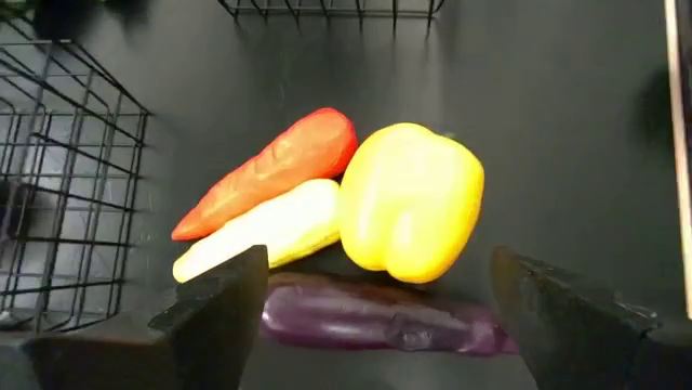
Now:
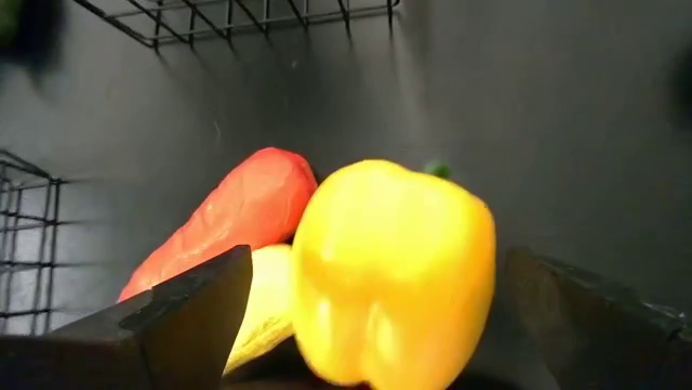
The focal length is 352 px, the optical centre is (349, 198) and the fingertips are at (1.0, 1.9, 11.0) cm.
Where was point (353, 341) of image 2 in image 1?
[380, 245]
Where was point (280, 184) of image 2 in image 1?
[335, 135]
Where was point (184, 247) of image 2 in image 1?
[255, 172]
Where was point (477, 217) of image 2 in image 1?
[474, 165]
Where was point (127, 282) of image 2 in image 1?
[206, 192]
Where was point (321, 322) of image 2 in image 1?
[360, 230]
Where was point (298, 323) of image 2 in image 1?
[343, 230]
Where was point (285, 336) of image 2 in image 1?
[325, 244]
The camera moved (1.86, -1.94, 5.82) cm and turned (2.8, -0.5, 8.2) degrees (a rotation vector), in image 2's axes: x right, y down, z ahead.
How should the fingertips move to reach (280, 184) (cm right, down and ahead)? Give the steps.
Same point in image 1: (335, 135)
Lens distortion: small
Corrected for the turn = (335, 135) rotated by (-2.8, 0.5, -8.2) degrees = (331, 155)
Disparity in x = 331 - 280 = 51 px
Pixels from centre = 331 - 349 = -18 px
Depth = (focal length * move right - pixels from centre * move ahead) / disparity = (352 * 1.86 - (-18) * 5.82) / 51 = (654.72 - (-104.76)) / 51 = 759.48 / 51 = 14.9 cm
Right of the camera = (x - centre x) * depth / focal length = (280 - 349) * 14.9 / 352 = -2.9 cm
Down from the camera = (y - centre y) * depth / focal length = (184 - 198) * 14.9 / 352 = -0.6 cm
From the fingertips = (right, down, depth) - fingertips = (-2.9, -0.6, 14.9) - (1.0, 1.9, 11.0) = (-3.9, -2.5, 3.9) cm
Would closing now pinch that exact spot? no
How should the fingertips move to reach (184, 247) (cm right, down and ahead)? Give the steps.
Same point in image 1: (255, 172)
Lens distortion: small
Corrected for the turn = (255, 172) rotated by (-2.8, 0.5, -8.2) degrees = (257, 203)
Disparity in x = 257 - 184 = 73 px
Pixels from centre = 257 - 349 = -92 px
Depth = (focal length * move right - pixels from centre * move ahead) / disparity = (352 * 1.86 - (-92) * 5.82) / 73 = (654.72 - (-535.44)) / 73 = 1190.16 / 73 = 16.3 cm
Right of the camera = (x - centre x) * depth / focal length = (184 - 349) * 16.3 / 352 = -7.6 cm
Down from the camera = (y - centre y) * depth / focal length = (247 - 198) * 16.3 / 352 = 2.3 cm
From the fingertips = (right, down, depth) - fingertips = (-7.6, 2.3, 16.3) - (1.0, 1.9, 11.0) = (-8.6, 0.4, 5.3) cm
Would closing now pinch that exact spot? no
